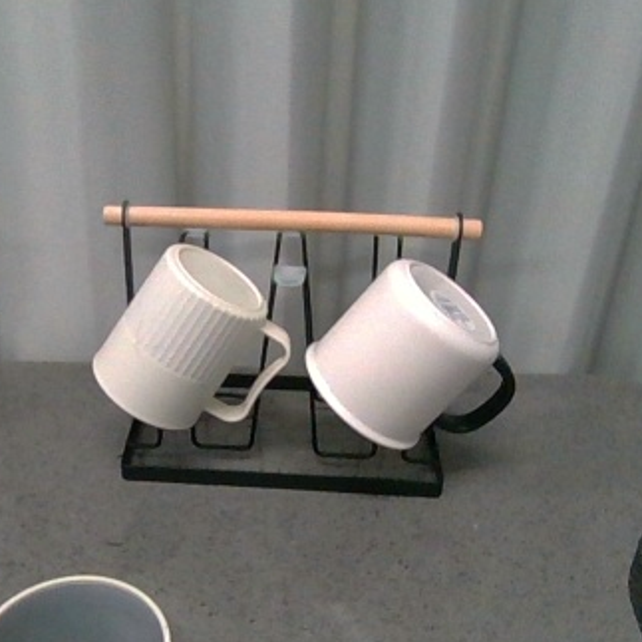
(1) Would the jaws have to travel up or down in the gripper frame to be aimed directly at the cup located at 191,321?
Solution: It's down.
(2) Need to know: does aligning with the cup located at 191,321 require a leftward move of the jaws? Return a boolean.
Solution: true
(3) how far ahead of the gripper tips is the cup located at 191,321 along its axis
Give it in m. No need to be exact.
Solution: Around 0.36m forward.
